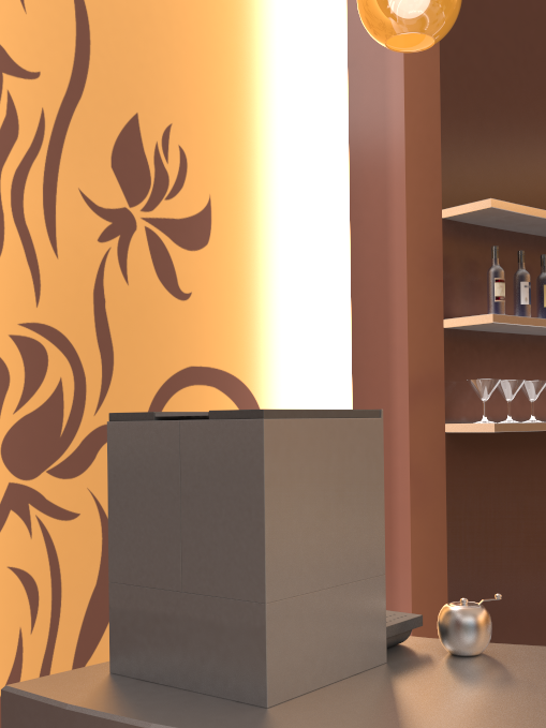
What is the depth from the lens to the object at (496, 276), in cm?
385.4
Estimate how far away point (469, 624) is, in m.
1.284
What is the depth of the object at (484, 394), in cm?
381.6
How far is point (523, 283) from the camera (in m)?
3.929
